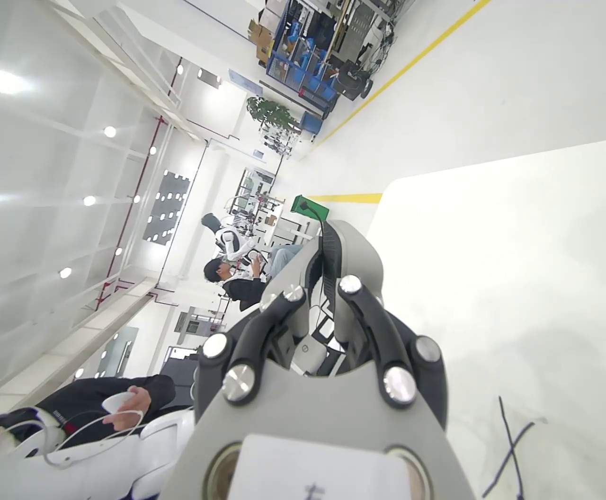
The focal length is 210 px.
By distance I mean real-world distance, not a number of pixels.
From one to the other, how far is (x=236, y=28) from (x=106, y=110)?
3195 mm

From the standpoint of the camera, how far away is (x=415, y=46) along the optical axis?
219.9cm

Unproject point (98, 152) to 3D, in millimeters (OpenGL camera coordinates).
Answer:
(-4707, 1721, -4465)

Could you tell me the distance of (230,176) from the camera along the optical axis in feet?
20.978

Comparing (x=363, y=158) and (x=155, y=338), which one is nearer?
(x=363, y=158)

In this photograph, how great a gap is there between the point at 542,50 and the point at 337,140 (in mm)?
2776

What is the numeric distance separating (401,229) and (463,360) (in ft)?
0.898

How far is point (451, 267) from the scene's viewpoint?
346 millimetres

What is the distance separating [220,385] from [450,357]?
347mm

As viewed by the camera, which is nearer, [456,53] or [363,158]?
[456,53]

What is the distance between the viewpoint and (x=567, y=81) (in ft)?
2.863

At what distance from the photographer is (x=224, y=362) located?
2.61 inches

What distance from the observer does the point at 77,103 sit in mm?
3865

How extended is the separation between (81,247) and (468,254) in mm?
6903

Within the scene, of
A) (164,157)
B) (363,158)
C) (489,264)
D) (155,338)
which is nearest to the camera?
(489,264)

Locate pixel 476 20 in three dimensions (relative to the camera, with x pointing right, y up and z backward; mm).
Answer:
(1110, 1530, -1505)

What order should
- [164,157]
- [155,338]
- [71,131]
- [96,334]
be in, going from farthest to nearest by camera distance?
[164,157], [155,338], [96,334], [71,131]

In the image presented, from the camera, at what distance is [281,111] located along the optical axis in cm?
496.9

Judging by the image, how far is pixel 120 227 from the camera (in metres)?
5.509

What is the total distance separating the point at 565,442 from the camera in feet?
0.614

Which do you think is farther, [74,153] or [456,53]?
[74,153]

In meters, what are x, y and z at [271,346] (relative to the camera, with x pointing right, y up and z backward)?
(-0.017, -0.039, -0.072)

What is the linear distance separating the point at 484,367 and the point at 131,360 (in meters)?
7.375
